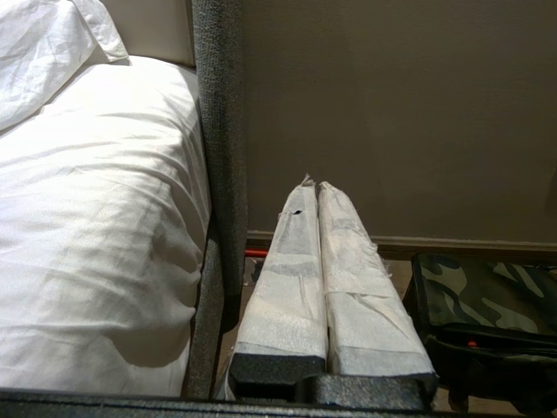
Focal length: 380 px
Input: depth of the spot at x=362, y=100
Give it in centimeters. Number only.
Output: 80
Input: How far is the spot at x=290, y=25 from where the picture was taken, in centimeters? Number only.
Output: 72
Input: Measure the spot at x=382, y=206 to the spot at x=290, y=25, straight line. Give it in centimeters. Number only.
Output: 50
Input: Depth-wise, the spot at x=234, y=111 or the spot at x=382, y=206: which comes first?
Output: spot at x=234, y=111
Input: Checking: how far is the spot at x=514, y=400 from my camera right now, in centimeters? Number only.
Output: 76
Input: What's the range from the camera to the spot at x=232, y=289, in centimeters? Number only.
Output: 81
Input: The spot at x=230, y=194 closer than 40 cm to the lens? Reply YES or NO.
Output: NO
